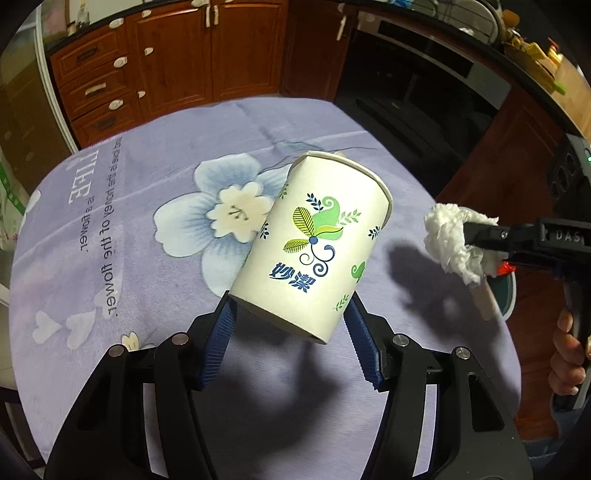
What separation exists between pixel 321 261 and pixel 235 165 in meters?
0.19

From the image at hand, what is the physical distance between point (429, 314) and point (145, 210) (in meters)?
0.30

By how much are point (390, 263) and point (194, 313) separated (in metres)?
0.18

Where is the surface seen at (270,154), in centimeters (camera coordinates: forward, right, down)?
(25.6, -2.1, -10.1)

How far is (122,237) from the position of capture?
0.18m

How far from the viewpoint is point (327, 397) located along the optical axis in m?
0.14

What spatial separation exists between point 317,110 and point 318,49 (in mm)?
770

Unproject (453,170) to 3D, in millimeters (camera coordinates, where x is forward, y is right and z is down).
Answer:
(513, 482, -204)

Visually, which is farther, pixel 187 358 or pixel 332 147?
pixel 332 147

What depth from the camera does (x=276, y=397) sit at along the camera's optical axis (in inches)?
5.22

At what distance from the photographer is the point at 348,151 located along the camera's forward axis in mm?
283

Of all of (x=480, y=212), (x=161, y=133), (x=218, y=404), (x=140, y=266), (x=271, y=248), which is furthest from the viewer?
(x=480, y=212)

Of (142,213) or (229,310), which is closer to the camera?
(229,310)

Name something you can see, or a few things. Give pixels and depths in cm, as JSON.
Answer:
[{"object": "white paper cup", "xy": [313, 240], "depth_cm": 9.3}, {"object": "table", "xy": [147, 258], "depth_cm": 17.3}]

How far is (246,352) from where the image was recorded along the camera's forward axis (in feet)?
0.49

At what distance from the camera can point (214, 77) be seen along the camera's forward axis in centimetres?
94.9

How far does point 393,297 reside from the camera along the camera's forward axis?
183 millimetres

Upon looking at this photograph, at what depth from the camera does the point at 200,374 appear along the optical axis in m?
0.06
